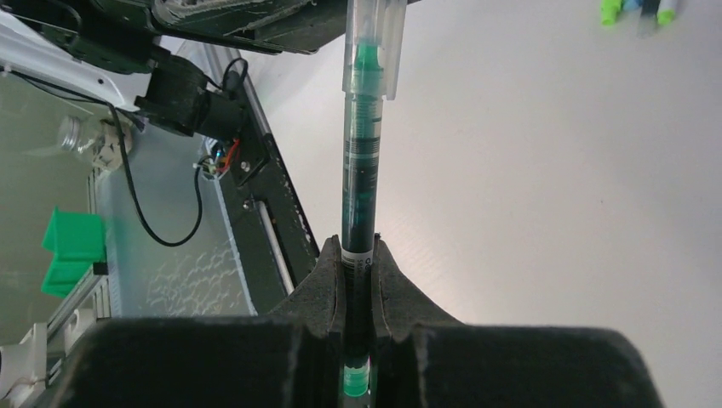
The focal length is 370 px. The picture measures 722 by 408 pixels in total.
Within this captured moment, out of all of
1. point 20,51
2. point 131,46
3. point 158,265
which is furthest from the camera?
point 158,265

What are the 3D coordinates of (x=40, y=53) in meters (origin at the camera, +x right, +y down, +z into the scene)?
(-0.311, -0.145, 0.350)

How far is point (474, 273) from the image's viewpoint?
1.011 feet

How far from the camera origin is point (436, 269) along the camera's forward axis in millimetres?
329

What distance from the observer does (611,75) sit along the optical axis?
0.901 ft

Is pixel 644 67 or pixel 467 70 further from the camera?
pixel 467 70

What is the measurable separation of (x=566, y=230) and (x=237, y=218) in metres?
0.404

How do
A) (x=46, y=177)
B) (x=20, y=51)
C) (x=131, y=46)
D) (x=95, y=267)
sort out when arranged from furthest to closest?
(x=46, y=177) > (x=95, y=267) > (x=20, y=51) > (x=131, y=46)

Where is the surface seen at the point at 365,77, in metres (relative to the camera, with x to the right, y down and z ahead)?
(0.000, -0.031, 0.091)

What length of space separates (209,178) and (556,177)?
483 mm

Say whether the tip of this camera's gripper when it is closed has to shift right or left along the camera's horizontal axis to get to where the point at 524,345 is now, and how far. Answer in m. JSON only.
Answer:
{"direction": "right", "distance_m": 0.016}

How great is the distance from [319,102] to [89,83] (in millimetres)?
246

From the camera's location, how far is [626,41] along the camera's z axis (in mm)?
273

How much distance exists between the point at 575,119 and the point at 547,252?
0.106 meters

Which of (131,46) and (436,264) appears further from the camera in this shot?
(436,264)

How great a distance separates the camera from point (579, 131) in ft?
0.921

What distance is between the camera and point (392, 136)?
1.265ft

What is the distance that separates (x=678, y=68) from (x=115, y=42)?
1.214 ft

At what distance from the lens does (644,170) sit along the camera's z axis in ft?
0.827

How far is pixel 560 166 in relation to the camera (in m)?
0.284

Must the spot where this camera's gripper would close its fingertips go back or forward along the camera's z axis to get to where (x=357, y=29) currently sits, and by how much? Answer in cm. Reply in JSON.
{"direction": "back", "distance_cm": 6.1}

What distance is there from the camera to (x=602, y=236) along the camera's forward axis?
0.259 metres

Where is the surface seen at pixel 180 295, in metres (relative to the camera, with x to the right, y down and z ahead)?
(-0.282, 0.141, 0.561)

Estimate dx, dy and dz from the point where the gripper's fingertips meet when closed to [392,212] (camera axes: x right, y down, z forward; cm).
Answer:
(2.9, -0.8, 21.8)

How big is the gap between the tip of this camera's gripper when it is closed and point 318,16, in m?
0.096

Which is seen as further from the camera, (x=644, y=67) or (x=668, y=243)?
(x=644, y=67)

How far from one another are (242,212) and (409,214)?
26.1 centimetres
